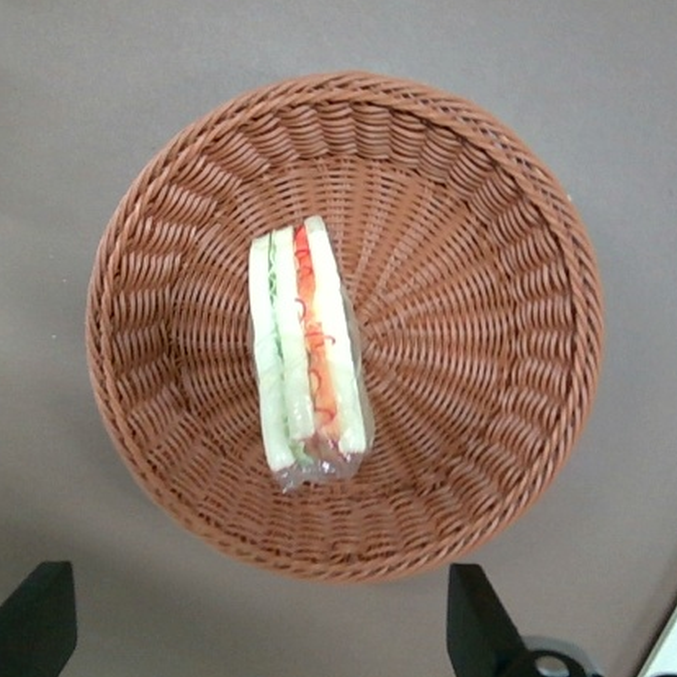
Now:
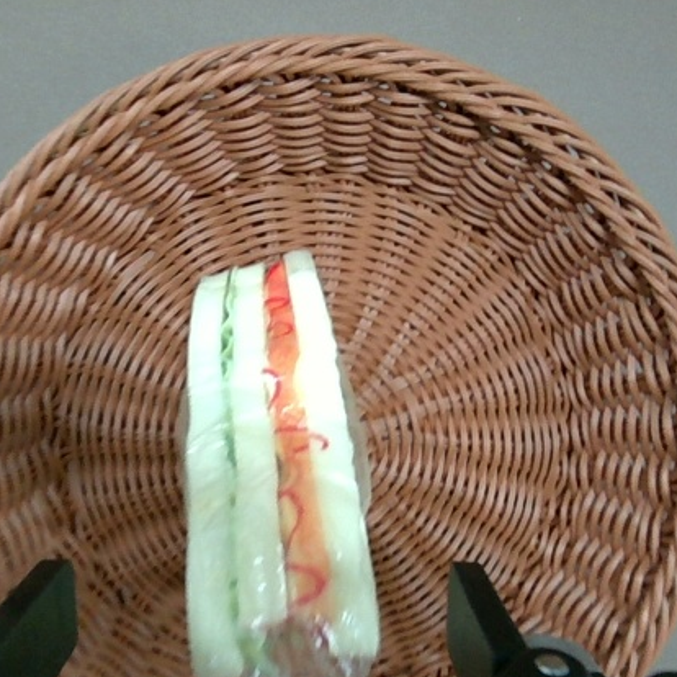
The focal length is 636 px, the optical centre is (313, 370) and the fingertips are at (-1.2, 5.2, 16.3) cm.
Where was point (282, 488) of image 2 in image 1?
[310, 367]
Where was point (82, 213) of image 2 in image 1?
[173, 207]
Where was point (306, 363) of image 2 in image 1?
[321, 293]
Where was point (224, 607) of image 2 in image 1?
[281, 431]
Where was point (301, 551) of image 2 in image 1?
[321, 401]
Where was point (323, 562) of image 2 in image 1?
[332, 405]
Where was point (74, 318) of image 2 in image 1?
[174, 273]
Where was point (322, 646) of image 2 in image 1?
[334, 447]
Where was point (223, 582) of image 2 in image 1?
[280, 419]
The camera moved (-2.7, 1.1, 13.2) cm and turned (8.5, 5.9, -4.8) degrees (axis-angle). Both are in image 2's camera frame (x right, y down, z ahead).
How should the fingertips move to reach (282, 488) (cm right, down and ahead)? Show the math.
Same point in image 1: (310, 367)
Lens distortion: small
Without the rotation = (310, 367) rotated by (-8.5, -5.9, 4.8) degrees = (240, 459)
Shift in x = 240 - 282 = -42 px
Pixels from centre = 240 - 313 = -73 px
Depth = (focal length * move right - pixels from centre * move ahead) / shift = (636 * (-2.7) - (-73) * 13.2) / (-42) = (-1717.2 - (-963.6)) / (-42) = -753.6 / (-42) = 17.9 cm
Right of the camera = (x - centre x) * depth / focal length = (282 - 313) * 17.9 / 636 = -0.9 cm
Down from the camera = (y - centre y) * depth / focal length = (488 - 370) * 17.9 / 636 = 3.3 cm
From the fingertips = (right, down, depth) - fingertips = (-0.9, 3.3, 17.9) - (-1.2, 5.2, 16.3) = (0.3, -1.9, 1.6) cm
Would closing now pinch that exact spot? no
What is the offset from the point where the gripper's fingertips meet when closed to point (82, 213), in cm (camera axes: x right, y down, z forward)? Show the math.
Same point in image 1: (173, 207)
Lens distortion: small
Without the rotation = (173, 207) rotated by (-8.5, -5.9, 4.8) degrees = (118, 288)
Shift in y = 288 - 213 = 75 px
Pixels from centre = 288 - 370 = -82 px
Depth = (focal length * move down - pixels from centre * move ahead) / shift = (636 * 1.1 - (-82) * 13.2) / 75 = (699.6 - (-1082.4)) / 75 = 1782 / 75 = 23.8 cm
Right of the camera = (x - centre x) * depth / focal length = (82 - 313) * 23.8 / 636 = -8.6 cm
Down from the camera = (y - centre y) * depth / focal length = (213 - 370) * 23.8 / 636 = -5.9 cm
From the fingertips = (right, down, depth) - fingertips = (-8.6, -5.9, 23.8) - (-1.2, 5.2, 16.3) = (-7.4, -11.1, 7.5) cm
Would closing now pinch that exact spot? no
